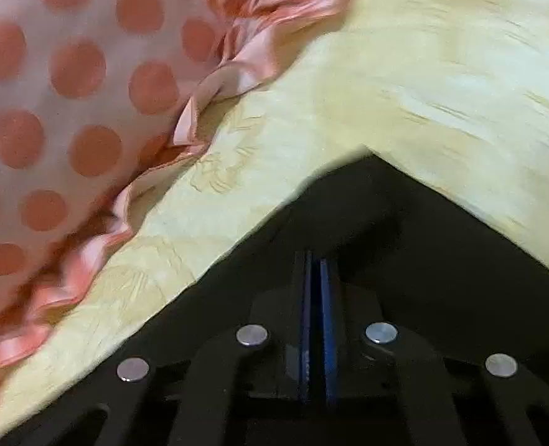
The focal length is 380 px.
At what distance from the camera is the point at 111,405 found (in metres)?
0.06

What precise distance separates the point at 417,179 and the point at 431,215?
0.66 inches

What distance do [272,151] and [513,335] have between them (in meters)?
0.12

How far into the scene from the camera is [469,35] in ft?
0.44

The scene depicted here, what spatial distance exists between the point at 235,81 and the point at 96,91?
0.243ft

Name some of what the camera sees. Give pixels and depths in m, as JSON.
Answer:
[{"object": "cream bedspread", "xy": [534, 81], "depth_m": 0.112}, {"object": "black pants", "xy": [354, 205], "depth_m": 0.128}]

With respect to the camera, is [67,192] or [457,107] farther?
[67,192]

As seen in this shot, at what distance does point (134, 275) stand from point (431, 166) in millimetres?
143

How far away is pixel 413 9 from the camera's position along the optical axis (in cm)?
15.5

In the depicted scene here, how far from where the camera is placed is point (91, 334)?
0.18 meters

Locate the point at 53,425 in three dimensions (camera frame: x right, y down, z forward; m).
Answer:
(-0.043, 0.040, 0.057)

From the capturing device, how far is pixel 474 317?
3.62 inches

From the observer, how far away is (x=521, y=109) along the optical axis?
0.367 ft

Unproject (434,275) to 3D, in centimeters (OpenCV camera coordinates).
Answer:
(4.5, 1.6, 10.4)

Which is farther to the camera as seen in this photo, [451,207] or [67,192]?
[67,192]

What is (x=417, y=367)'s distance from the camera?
0.225ft

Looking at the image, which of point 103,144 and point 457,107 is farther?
point 103,144

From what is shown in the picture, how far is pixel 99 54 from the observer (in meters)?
0.16
